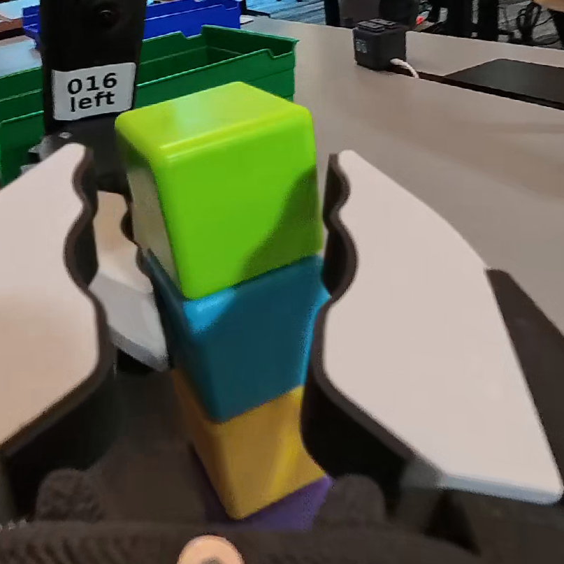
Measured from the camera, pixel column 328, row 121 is 60.7 centimetres away.
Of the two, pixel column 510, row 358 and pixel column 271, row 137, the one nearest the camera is pixel column 510, row 358.
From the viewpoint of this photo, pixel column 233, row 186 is 13.3 centimetres away.
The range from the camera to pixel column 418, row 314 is 8.9 centimetres.
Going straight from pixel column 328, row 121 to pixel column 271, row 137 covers 50.0 centimetres.
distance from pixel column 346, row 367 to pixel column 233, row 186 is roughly 6.7 centimetres
